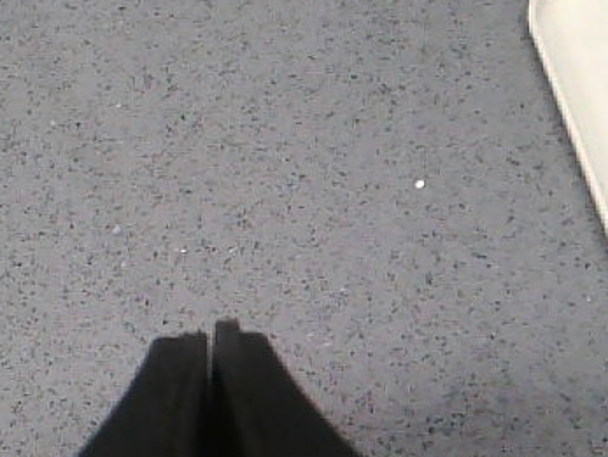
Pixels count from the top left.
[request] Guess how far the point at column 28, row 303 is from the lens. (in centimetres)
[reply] 39.3
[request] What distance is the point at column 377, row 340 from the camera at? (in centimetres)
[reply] 36.9
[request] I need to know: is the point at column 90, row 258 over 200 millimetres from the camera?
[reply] yes
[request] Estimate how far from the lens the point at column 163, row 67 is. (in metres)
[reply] 0.449
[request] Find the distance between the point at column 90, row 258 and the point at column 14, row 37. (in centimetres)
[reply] 15.4
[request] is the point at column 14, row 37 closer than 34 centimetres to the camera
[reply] no
